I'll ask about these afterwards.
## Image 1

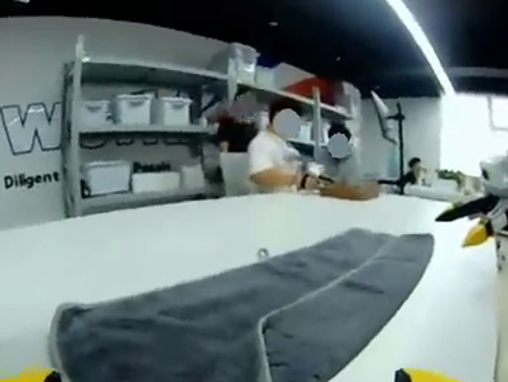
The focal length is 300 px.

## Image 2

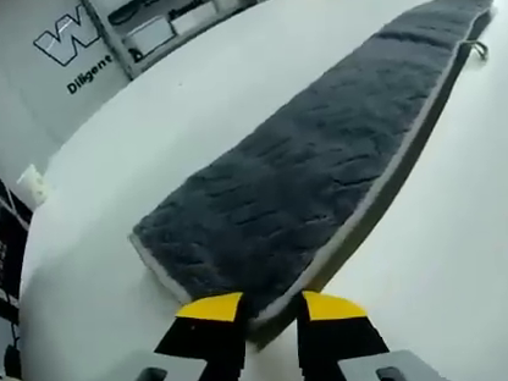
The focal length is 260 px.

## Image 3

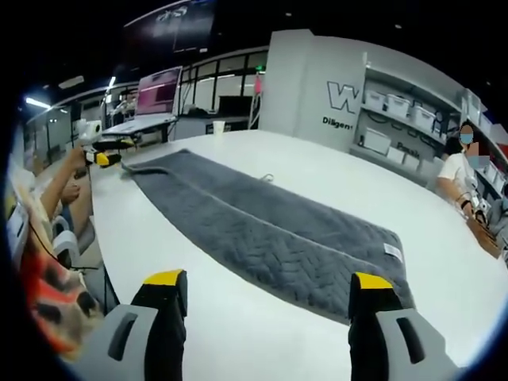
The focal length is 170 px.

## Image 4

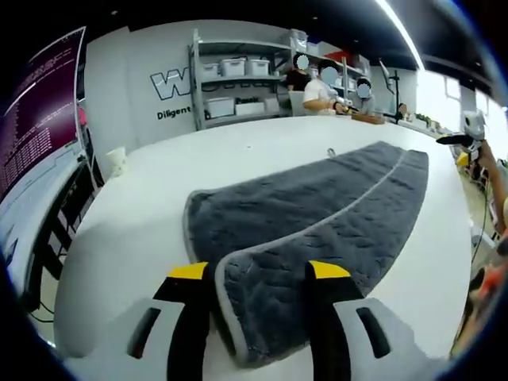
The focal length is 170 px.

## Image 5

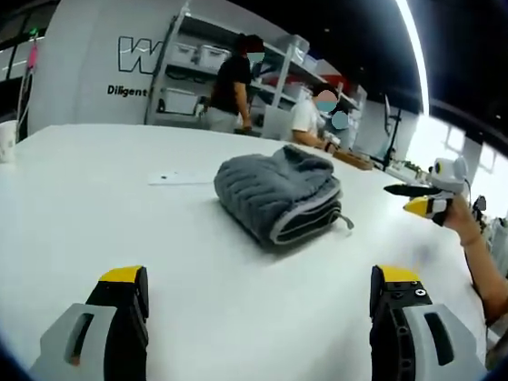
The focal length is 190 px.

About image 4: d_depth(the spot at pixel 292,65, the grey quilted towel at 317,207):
1.72 metres
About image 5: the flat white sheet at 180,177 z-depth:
0.33 metres
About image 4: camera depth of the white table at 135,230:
0.20 metres
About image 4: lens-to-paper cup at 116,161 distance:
0.40 metres
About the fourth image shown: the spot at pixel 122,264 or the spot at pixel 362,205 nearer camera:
the spot at pixel 122,264
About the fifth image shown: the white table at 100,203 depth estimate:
0.19 metres
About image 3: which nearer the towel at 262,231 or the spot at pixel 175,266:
the spot at pixel 175,266
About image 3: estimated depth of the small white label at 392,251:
0.23 metres
